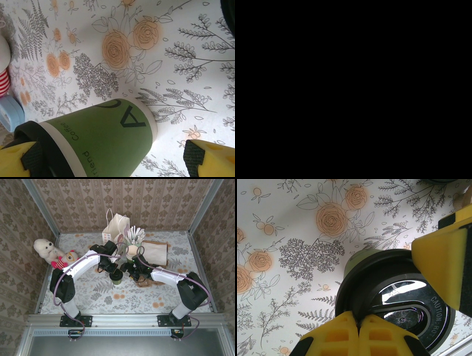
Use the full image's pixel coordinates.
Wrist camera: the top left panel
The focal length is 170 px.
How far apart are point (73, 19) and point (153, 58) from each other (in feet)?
0.405

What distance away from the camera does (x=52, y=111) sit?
13.18 inches

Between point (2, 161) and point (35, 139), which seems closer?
point (2, 161)

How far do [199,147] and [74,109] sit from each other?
0.224 m

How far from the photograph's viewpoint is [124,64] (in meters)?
0.180

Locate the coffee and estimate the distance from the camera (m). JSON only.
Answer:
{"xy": [101, 140], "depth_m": 0.118}

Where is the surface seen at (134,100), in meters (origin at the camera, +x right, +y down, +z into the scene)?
(0.017, 0.012, 0.179)

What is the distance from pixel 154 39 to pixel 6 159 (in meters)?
0.134

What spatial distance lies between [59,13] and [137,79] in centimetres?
15.2

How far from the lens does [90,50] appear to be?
210 mm

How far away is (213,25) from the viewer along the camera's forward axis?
11.8cm

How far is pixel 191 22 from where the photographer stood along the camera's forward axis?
127 millimetres

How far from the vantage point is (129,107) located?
0.534 ft

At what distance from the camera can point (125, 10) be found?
0.161 meters

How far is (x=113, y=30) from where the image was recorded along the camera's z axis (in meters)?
0.178

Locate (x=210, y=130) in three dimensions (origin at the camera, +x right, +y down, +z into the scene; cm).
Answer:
(7.5, 3.4, 14.0)

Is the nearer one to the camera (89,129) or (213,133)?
(89,129)

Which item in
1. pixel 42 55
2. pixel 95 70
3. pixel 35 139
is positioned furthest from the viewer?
pixel 42 55
